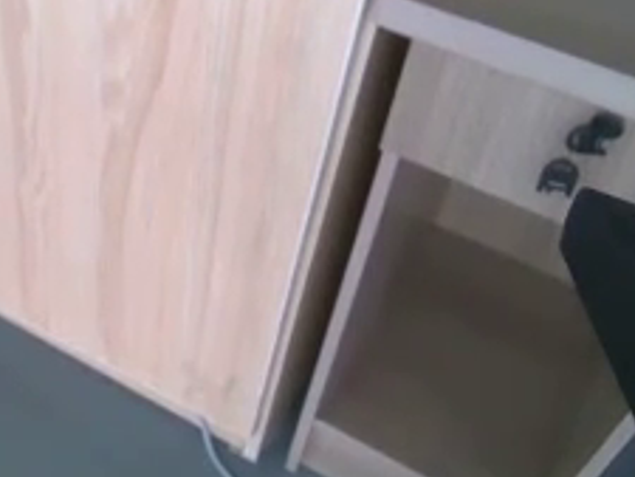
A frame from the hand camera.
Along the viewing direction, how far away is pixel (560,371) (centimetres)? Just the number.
115.3
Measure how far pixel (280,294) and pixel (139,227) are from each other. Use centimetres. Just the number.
15.5
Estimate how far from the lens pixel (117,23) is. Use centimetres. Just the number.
75.9
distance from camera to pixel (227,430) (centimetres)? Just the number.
106.7
